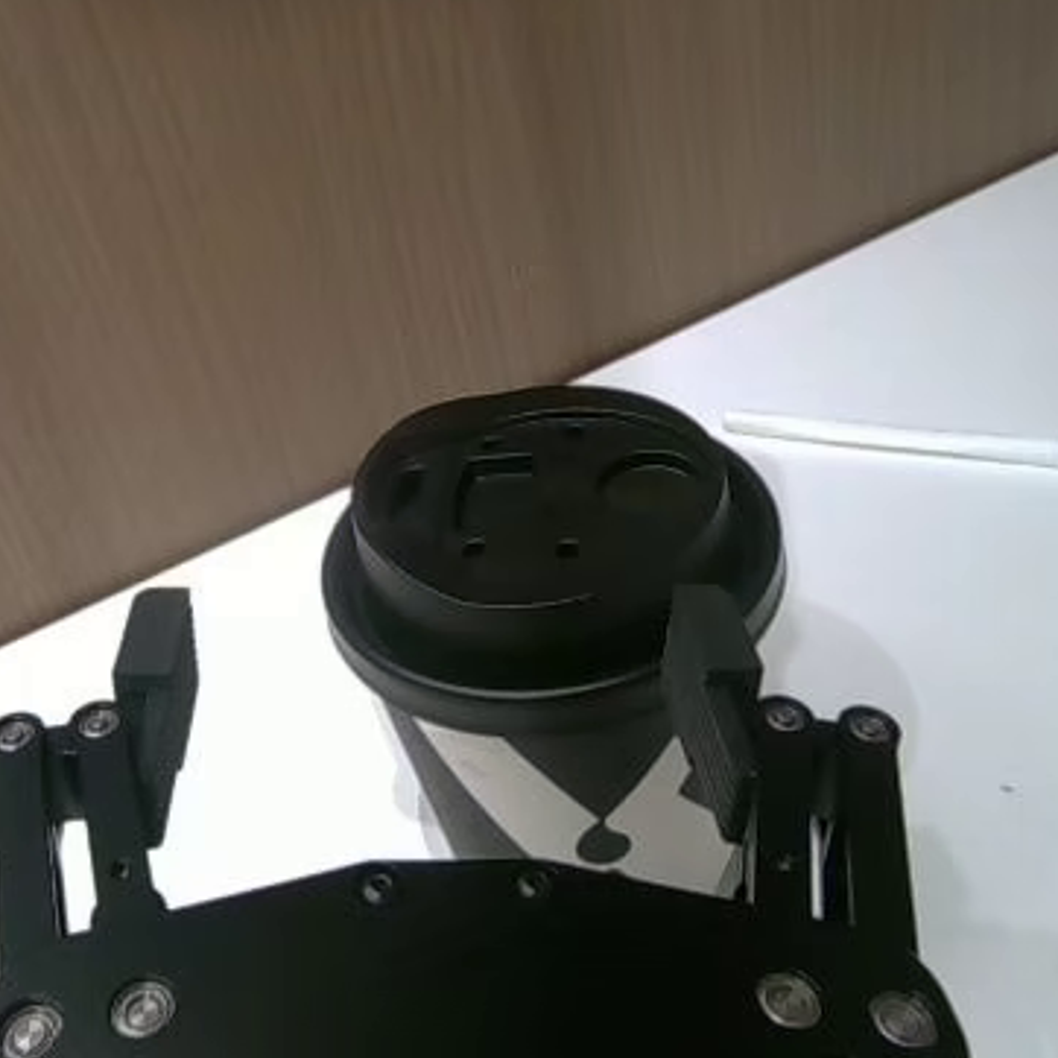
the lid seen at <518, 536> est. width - 3.1 inches.
